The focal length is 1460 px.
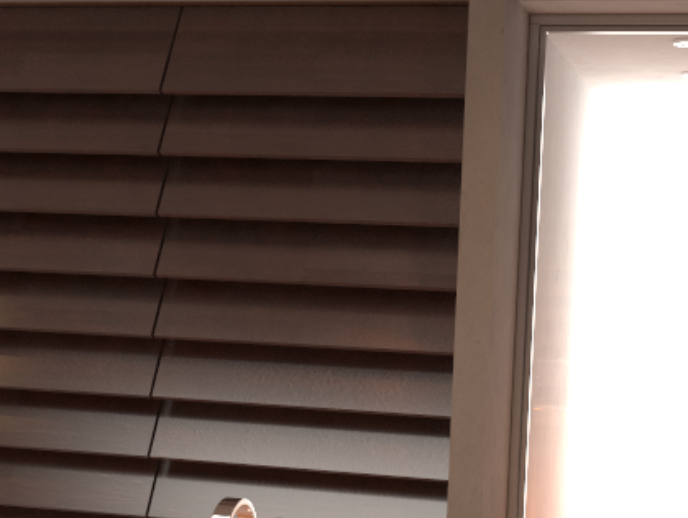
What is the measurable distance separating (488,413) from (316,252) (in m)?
0.75

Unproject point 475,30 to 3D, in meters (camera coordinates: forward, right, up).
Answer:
(4.11, 0.37, 0.64)

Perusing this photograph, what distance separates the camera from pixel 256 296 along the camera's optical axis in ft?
14.9

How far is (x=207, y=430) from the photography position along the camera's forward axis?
14.9 feet

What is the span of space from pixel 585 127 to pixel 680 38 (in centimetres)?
39

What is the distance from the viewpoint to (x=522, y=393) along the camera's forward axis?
4597 millimetres

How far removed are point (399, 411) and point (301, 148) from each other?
85 cm

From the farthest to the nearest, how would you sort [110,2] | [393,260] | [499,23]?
[110,2], [393,260], [499,23]

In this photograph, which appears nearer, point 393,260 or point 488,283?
point 488,283

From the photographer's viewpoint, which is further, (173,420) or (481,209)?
(173,420)

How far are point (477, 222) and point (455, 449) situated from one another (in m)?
0.64

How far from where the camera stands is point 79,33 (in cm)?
472

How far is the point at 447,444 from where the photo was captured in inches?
171

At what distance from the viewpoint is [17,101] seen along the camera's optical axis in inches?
187

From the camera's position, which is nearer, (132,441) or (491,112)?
(491,112)

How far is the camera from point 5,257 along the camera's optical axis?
469cm

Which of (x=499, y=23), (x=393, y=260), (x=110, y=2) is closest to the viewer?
(x=499, y=23)

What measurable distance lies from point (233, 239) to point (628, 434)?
1372 millimetres

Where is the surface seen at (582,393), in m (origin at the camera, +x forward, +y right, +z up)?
(4.56, 0.75, -0.42)

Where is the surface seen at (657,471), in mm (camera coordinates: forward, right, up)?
(4494, 975, -659)

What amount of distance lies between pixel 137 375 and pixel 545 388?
129cm

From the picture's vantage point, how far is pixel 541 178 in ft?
15.1

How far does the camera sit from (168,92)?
454 centimetres
